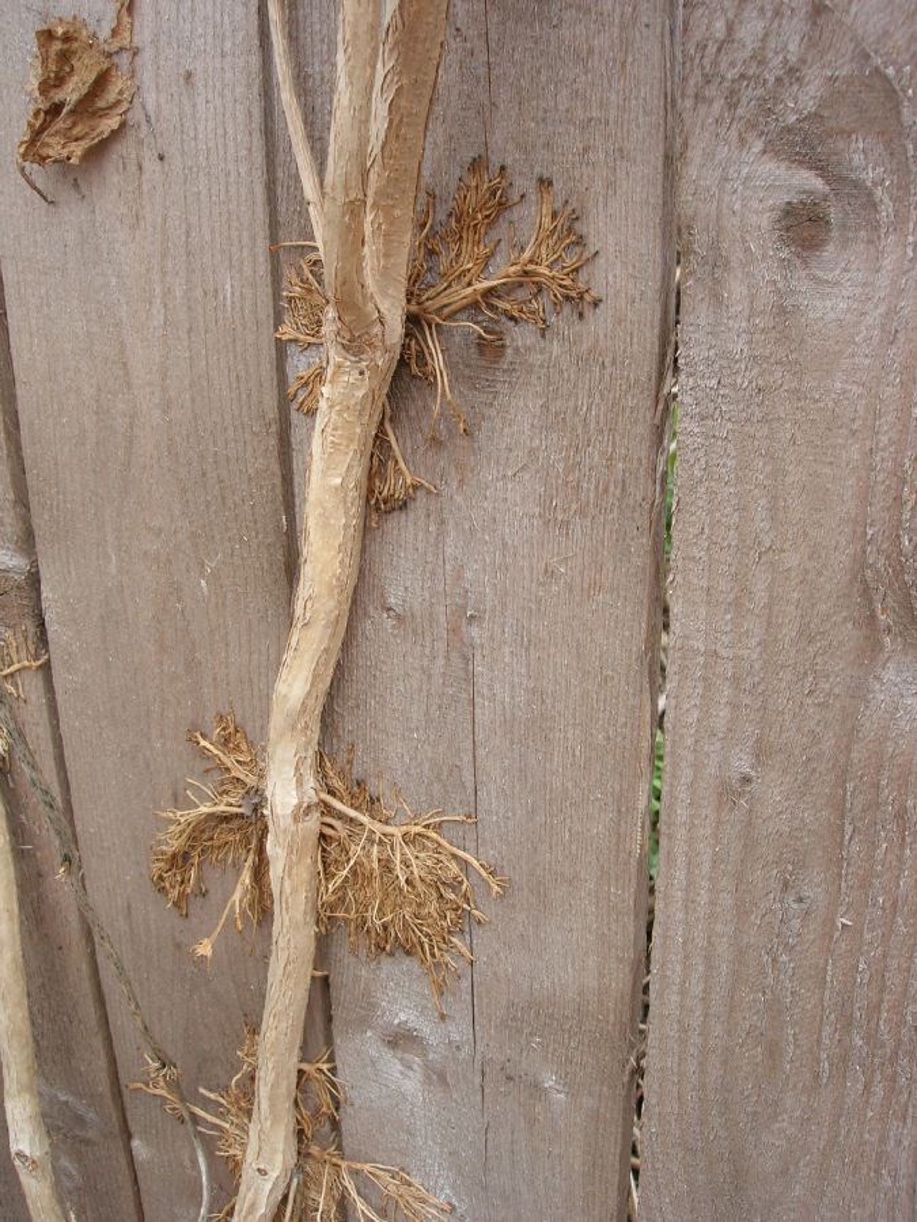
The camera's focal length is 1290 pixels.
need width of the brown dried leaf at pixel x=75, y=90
Maybe 1.5 inches.
